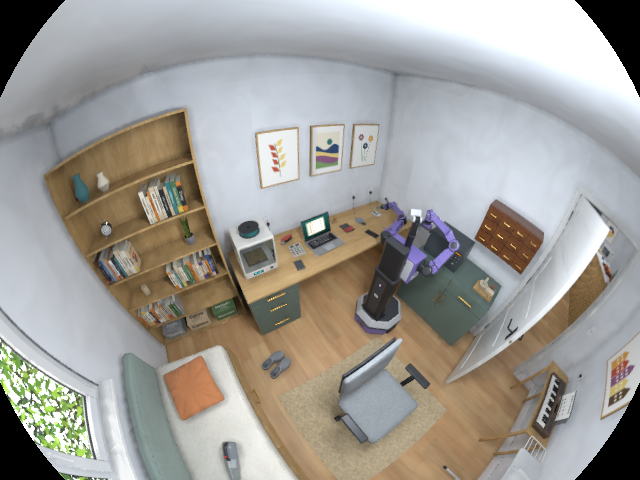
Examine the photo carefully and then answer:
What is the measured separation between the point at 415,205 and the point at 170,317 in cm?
291.1

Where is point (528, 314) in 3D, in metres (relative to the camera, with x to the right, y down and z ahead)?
(1.455, 0.520, 0.888)

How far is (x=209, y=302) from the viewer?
1837 millimetres

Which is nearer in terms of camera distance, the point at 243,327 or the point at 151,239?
the point at 151,239

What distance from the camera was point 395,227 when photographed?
182.9 cm

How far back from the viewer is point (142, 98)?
0.809m

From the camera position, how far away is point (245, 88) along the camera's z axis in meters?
1.196

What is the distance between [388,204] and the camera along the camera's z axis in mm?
2231

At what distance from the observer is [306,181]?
200.3cm

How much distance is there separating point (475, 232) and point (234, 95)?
242.1 cm

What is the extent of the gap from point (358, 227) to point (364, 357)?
138.5 cm

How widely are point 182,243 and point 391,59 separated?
2.202 metres

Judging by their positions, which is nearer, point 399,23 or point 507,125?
point 399,23

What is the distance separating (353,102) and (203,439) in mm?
3078

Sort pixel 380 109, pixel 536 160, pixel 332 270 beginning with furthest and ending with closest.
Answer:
pixel 332 270
pixel 380 109
pixel 536 160

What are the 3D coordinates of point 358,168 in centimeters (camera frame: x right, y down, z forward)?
(43.8, -81.3, 228.0)

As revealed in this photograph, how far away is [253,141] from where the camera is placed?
4.885 feet

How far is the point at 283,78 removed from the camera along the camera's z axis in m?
1.289

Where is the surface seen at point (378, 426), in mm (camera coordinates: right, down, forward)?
(402, 1283, 1011)

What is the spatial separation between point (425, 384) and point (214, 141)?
7.491 feet

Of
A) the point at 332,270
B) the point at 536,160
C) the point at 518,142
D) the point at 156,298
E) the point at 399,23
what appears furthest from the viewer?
the point at 332,270

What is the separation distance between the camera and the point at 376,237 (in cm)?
214.7

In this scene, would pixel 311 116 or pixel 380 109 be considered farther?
pixel 380 109
